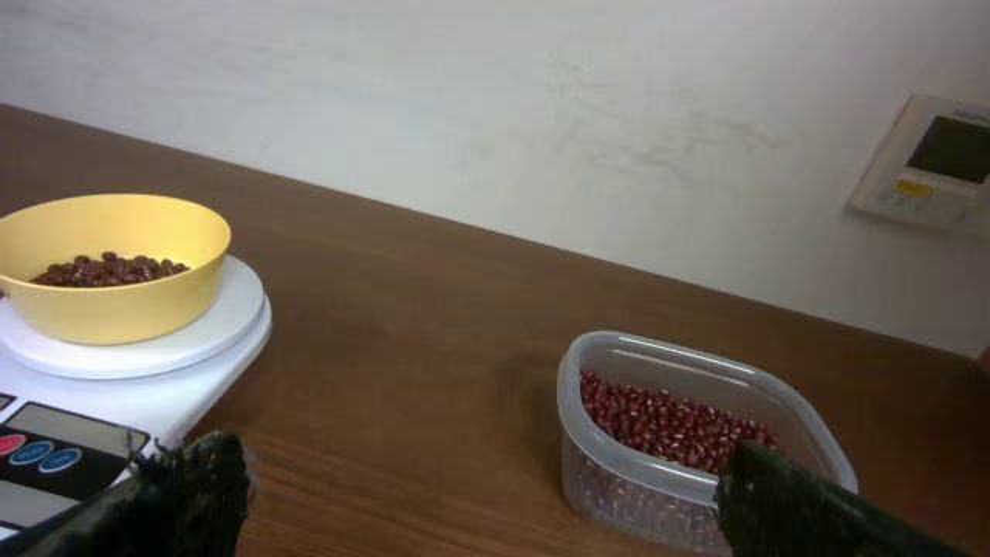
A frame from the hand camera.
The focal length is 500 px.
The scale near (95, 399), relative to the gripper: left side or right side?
Looks like left.

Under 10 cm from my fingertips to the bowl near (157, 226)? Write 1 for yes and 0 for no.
0

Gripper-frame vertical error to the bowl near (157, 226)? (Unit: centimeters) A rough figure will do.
The gripper's vertical error to the bowl near (157, 226), expressed in its own frame, is 4 cm down.

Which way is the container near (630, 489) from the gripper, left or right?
The answer is right.

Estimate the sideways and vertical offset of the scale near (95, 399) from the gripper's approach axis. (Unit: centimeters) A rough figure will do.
To center the scale near (95, 399) on the tool axis, the gripper moves 21 cm left and 10 cm down.

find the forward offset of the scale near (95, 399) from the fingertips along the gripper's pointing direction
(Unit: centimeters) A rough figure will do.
It's 14 cm.

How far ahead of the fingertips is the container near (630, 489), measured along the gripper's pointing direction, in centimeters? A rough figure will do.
12 cm forward.

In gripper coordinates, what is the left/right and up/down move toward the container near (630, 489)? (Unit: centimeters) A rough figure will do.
It's 7 cm right and 14 cm down in the gripper's frame.

